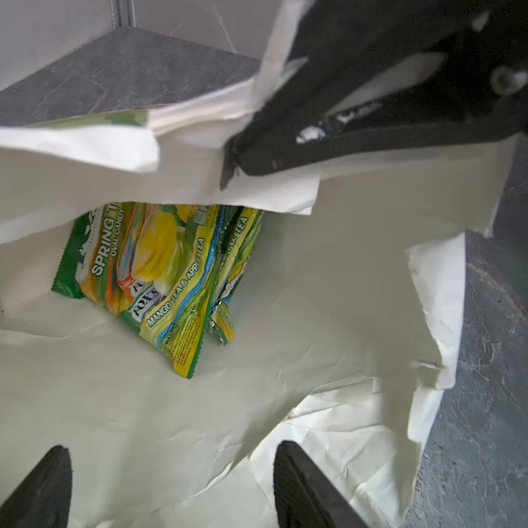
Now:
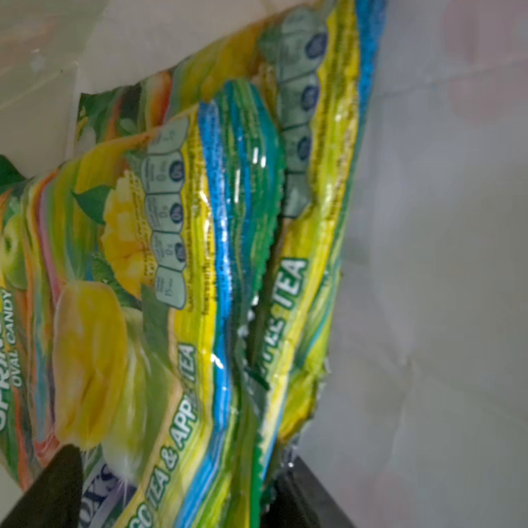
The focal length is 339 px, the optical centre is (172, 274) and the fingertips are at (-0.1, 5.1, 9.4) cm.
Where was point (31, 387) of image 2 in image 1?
[120, 256]
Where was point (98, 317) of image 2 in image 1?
[164, 228]
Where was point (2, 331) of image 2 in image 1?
[113, 228]
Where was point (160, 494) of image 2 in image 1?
[177, 296]
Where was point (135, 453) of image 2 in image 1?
[169, 283]
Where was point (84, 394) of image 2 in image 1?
[149, 260]
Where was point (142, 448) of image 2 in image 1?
[172, 281]
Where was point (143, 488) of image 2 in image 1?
[170, 295]
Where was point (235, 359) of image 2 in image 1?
[217, 246]
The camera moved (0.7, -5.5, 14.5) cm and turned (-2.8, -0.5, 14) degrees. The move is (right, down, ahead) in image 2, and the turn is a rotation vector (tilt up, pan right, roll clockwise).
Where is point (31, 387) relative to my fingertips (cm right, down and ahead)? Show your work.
In image 1: (120, 256)
Lens distortion: small, but non-square pixels can throw off triangulation
Depth by eye ≈ 12.8 cm
Right of the camera ≈ -5.3 cm
Down from the camera ≈ 4.0 cm
Offset = (right, down, depth) - fingertips = (-5.3, 4.0, 12.8) - (-0.1, 5.1, 9.4) = (-5.2, -1.1, 3.4) cm
Between the fingers? no
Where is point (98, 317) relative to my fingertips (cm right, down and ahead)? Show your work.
In image 1: (164, 228)
Lens distortion: small, but non-square pixels can throw off triangulation
Depth by eye ≈ 10.0 cm
Right of the camera = (x - centre x) × depth / focal length = (98 - 172) × 10.0 / 339 = -2.2 cm
Down from the camera = (y - centre y) × depth / focal length = (317 - 274) × 10.0 / 339 = 1.3 cm
Offset = (right, down, depth) - fingertips = (-2.2, 1.3, 10.0) - (-0.1, 5.1, 9.4) = (-2.1, -3.8, 0.6) cm
Between the fingers? no
